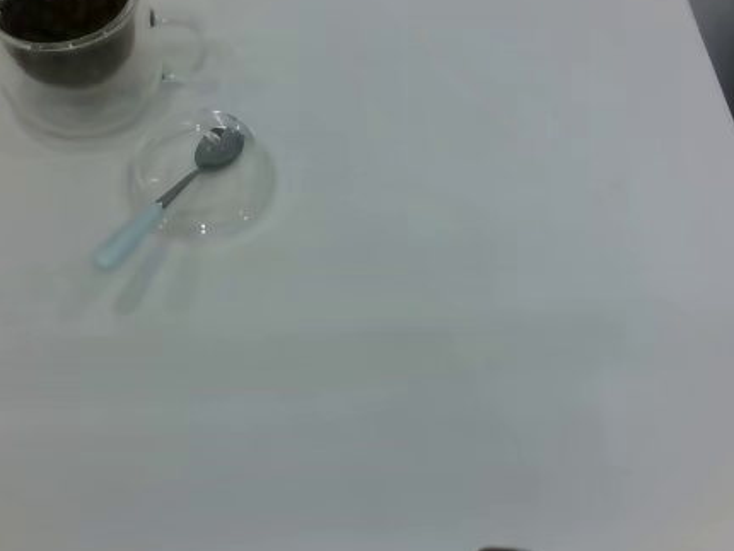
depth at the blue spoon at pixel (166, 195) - 59 cm
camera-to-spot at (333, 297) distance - 56 cm
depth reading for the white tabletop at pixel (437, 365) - 53 cm
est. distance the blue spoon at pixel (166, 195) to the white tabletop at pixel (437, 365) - 19 cm
